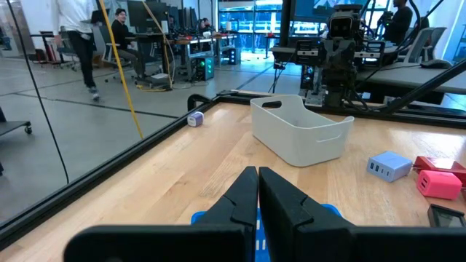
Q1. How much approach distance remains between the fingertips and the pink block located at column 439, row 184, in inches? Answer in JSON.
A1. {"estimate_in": 8.0}

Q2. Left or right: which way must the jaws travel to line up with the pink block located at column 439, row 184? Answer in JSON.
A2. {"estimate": "right"}

